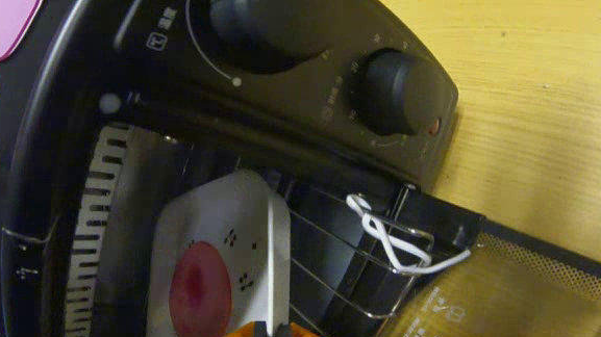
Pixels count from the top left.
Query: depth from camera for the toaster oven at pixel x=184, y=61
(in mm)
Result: 79 mm
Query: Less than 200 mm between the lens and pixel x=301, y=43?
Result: yes
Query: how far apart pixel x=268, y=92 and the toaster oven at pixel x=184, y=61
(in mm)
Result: 27 mm
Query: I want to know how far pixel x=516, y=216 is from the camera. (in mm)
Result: 151 mm
